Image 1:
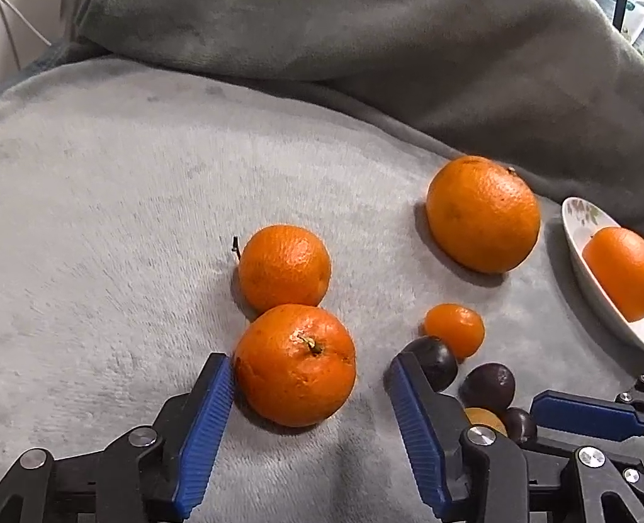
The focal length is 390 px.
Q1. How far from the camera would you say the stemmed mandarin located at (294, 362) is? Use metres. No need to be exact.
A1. 0.11 m

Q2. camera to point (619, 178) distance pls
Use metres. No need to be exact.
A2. 0.35 m

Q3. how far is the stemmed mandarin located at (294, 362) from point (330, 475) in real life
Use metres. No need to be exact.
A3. 0.04 m

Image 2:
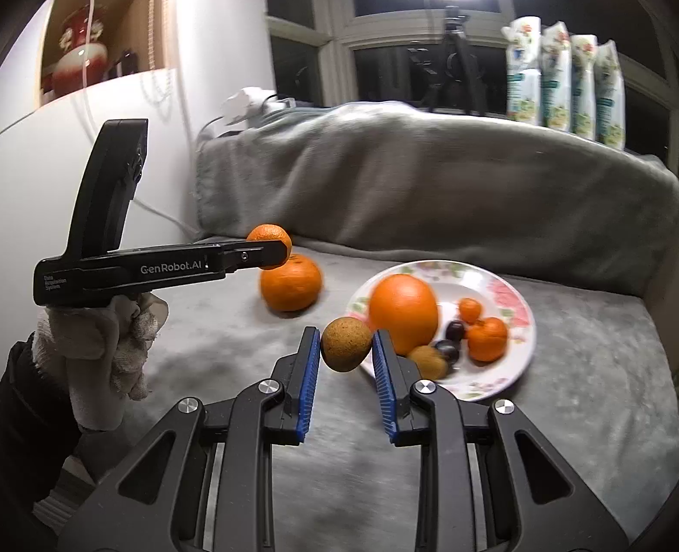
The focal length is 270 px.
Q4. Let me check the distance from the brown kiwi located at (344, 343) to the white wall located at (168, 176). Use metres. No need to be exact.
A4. 0.51 m

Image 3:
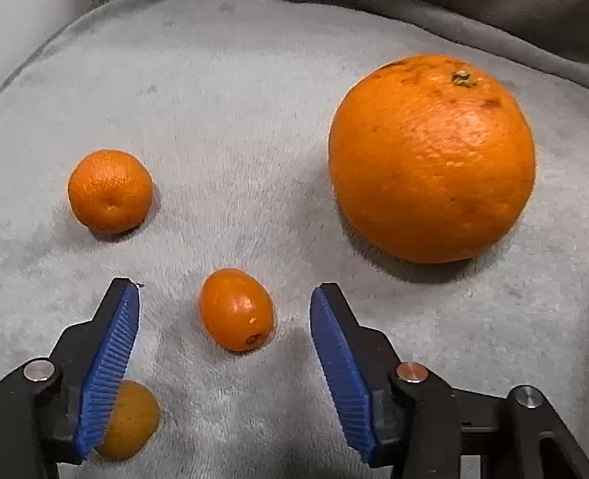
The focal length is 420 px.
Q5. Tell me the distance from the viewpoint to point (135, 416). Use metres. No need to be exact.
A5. 0.11 m

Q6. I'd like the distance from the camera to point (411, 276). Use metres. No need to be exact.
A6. 0.14 m

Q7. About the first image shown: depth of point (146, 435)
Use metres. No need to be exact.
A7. 0.07 m

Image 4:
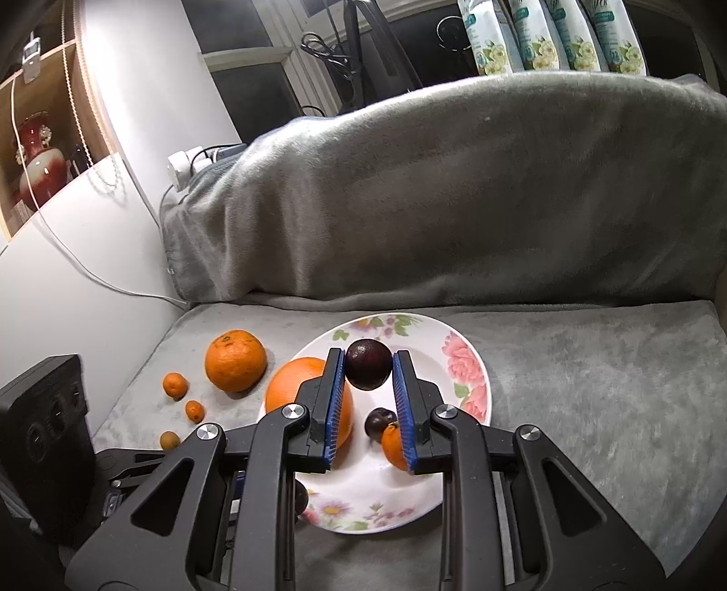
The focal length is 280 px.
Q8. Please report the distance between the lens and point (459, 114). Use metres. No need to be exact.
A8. 0.16 m

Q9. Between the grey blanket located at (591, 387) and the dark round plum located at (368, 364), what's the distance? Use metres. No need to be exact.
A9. 0.17 m

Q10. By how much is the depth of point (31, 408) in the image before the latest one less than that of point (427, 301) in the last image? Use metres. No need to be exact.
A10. 0.22 m

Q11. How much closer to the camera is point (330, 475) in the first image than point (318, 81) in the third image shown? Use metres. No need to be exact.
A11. 0.09 m

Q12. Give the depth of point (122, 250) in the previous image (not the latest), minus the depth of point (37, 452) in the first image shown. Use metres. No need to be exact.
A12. 0.11 m

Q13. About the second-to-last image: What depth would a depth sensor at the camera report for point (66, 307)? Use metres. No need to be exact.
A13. 0.15 m

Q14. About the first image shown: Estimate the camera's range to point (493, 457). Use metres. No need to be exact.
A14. 0.07 m

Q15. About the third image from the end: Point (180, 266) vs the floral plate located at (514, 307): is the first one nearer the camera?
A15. Yes

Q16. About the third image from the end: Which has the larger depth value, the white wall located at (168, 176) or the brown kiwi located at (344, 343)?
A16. The white wall

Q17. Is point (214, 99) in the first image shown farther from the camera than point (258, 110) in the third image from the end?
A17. No

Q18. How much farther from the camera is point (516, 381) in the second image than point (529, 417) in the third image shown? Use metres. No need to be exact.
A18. 0.11 m

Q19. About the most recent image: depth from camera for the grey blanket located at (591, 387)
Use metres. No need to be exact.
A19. 0.14 m

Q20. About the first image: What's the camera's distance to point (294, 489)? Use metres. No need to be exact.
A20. 0.11 m

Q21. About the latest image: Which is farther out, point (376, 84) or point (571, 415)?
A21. Point (376, 84)

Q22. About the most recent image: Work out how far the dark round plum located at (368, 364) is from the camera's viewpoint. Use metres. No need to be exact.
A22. 0.12 m

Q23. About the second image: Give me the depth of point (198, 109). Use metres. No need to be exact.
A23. 0.42 m

